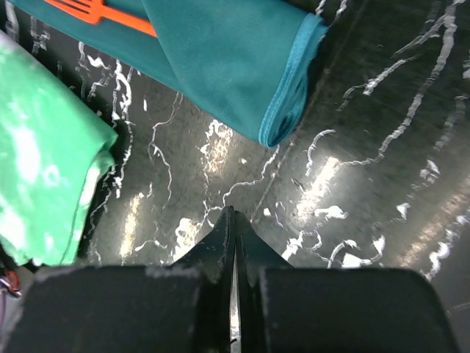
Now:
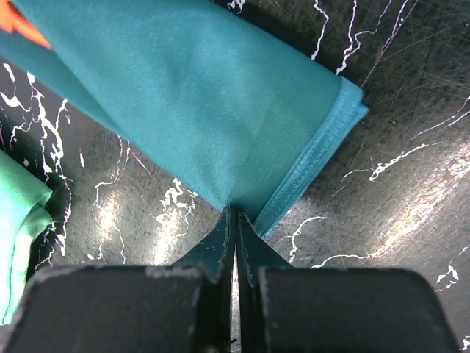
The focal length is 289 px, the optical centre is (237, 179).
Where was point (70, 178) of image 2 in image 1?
[133, 122]
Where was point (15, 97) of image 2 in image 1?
[98, 58]
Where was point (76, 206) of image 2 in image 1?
[134, 147]
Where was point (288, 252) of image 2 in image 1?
[305, 165]
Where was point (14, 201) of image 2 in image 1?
[90, 137]
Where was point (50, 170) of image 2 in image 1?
[117, 117]
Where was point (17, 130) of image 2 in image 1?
[96, 85]
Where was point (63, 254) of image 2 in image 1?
[118, 196]
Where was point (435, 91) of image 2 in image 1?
[406, 19]
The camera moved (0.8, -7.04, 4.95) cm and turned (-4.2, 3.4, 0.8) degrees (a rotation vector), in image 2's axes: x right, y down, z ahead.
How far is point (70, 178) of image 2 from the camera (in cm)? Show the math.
Same point in image 1: (133, 122)
Lens distortion: small
Without the rotation = (133, 122) rotated by (4.2, -3.4, -0.8) degrees = (110, 100)
Parallax in y = 100 - 178 = -78 px
Pixels from centre = 100 - 179 = -79 px
Depth = (focal length * move down - pixels from centre * move ahead) / parallax = (289 * (-7.04) - (-79) * 4.95) / (-78) = (-2034.56 - (-391.05)) / (-78) = -1643.51 / (-78) = 21.1 cm
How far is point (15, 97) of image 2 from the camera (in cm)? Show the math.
Same point in image 1: (98, 58)
Lens distortion: small
Without the rotation = (98, 58) rotated by (4.2, -3.4, -0.8) degrees = (69, 30)
Parallax in y = 30 - 97 = -67 px
Pixels from centre = 30 - 179 = -149 px
Depth = (focal length * move down - pixels from centre * move ahead) / parallax = (289 * (-7.04) - (-149) * 4.95) / (-67) = (-2034.56 - (-737.55)) / (-67) = -1297.01 / (-67) = 19.4 cm
